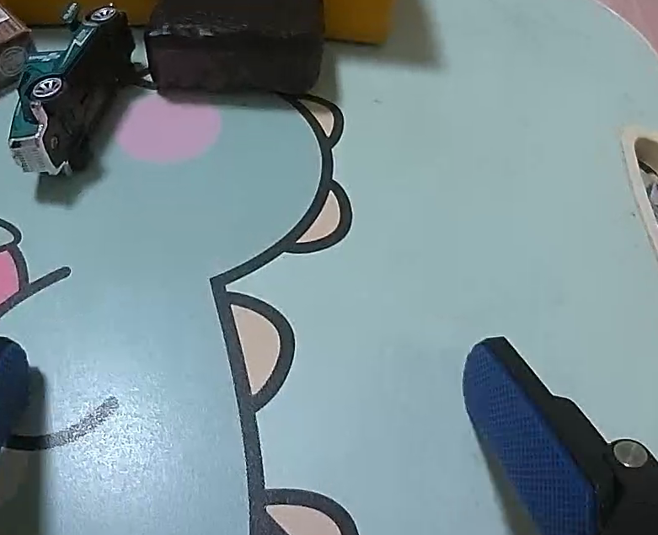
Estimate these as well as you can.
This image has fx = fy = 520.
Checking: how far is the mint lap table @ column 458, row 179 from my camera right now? From the lens, the mint lap table @ column 458, row 179 is about 6.1 inches away.
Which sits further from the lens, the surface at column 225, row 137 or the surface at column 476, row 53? Seen from the camera, of the surface at column 476, row 53 and the surface at column 225, row 137 the further one is the surface at column 476, row 53.
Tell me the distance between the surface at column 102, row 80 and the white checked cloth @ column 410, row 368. I can't tell, because I don't see any white checked cloth.
